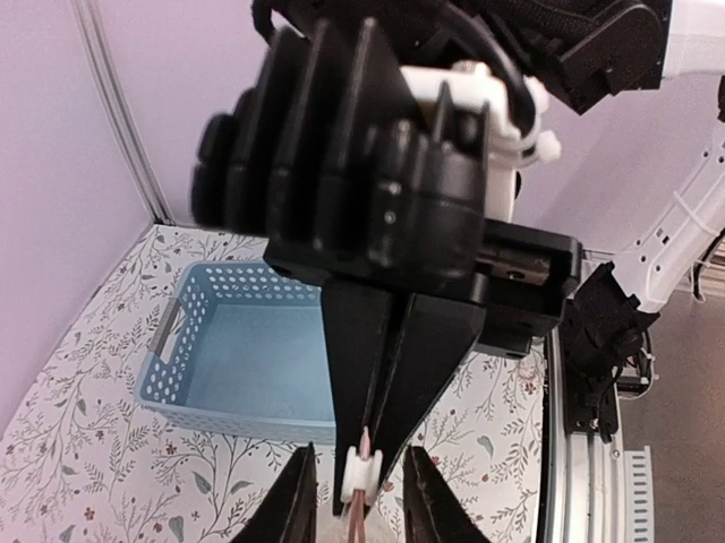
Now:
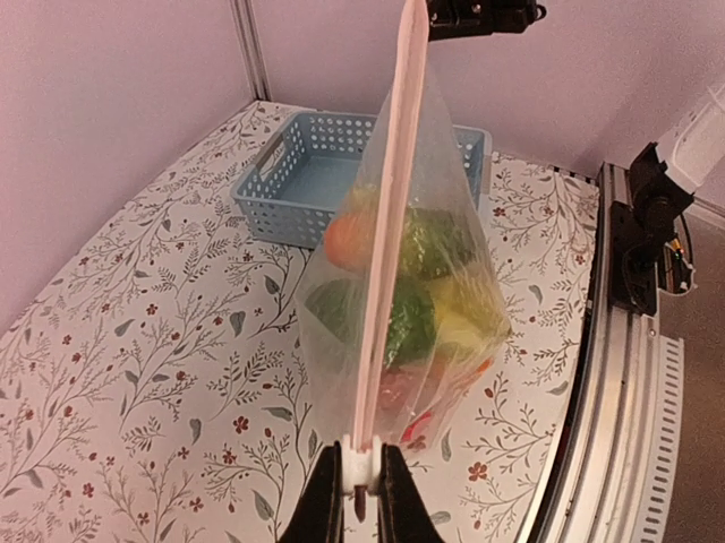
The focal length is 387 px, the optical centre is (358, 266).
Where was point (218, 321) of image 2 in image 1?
[158, 528]
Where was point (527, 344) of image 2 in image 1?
[482, 508]
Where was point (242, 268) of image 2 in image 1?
[168, 463]
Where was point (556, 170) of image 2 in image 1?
hidden
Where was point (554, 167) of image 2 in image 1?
hidden
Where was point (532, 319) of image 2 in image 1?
[485, 478]
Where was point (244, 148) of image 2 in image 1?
[146, 296]
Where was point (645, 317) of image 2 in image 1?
[606, 436]
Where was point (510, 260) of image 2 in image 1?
[453, 411]
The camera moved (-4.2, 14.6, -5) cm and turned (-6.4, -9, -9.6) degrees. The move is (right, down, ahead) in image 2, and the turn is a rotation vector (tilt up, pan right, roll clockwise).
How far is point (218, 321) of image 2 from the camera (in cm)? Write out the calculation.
Match in image 1: (158, 528)
Lens distortion: too large to triangulate
Depth: about 42.3 cm
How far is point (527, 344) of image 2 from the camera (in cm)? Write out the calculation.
Match in image 1: (482, 508)
Lens distortion: too large to triangulate
Depth: about 38.0 cm
